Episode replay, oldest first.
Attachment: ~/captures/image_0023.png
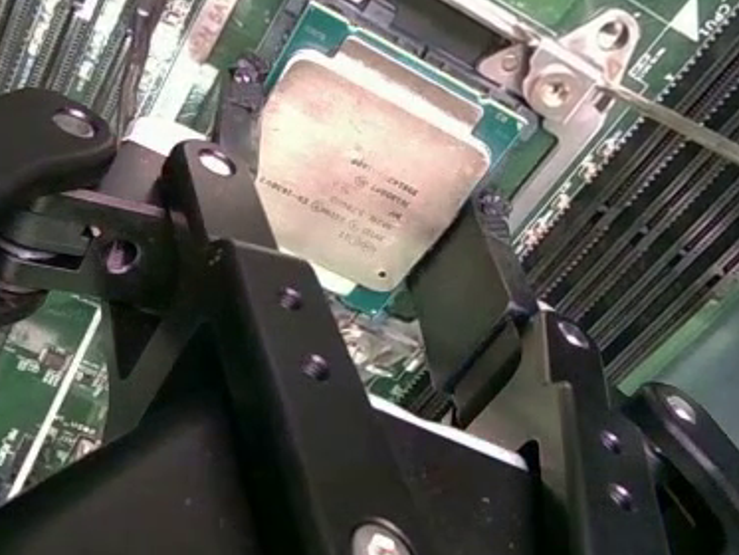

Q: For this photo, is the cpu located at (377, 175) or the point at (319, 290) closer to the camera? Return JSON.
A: {"result": "point at (319, 290)"}
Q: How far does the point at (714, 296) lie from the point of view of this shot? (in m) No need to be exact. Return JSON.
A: {"result_m": 0.17}
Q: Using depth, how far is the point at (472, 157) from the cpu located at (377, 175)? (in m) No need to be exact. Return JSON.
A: {"result_m": 0.02}
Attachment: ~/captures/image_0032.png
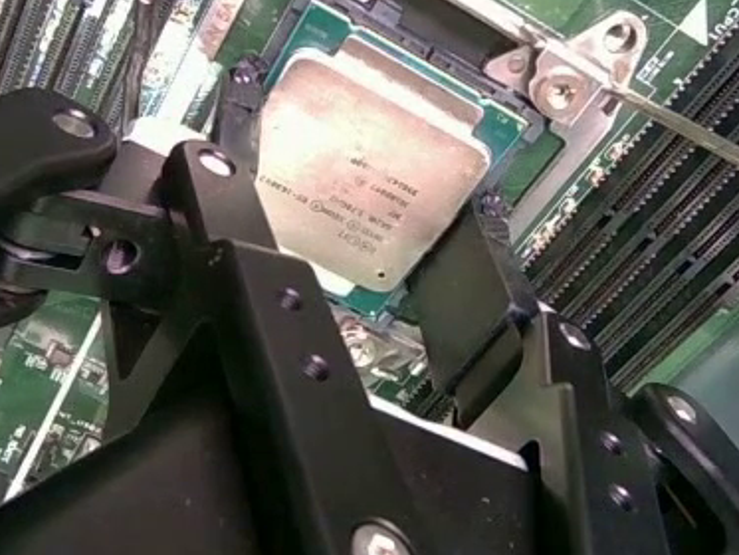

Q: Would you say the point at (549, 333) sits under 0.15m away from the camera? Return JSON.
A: {"result": true}
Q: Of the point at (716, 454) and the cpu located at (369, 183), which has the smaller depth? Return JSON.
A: {"result": "point at (716, 454)"}
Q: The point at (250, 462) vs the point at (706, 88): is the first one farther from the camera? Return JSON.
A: {"result": false}
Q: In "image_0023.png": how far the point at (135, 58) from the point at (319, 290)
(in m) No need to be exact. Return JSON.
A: {"result_m": 0.07}
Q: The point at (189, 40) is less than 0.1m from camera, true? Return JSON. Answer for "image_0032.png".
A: {"result": false}
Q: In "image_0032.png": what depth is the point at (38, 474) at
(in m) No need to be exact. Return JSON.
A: {"result_m": 0.21}
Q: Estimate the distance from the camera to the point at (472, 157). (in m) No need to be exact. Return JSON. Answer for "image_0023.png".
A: {"result_m": 0.15}
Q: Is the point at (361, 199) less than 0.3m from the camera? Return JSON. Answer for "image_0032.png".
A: {"result": true}
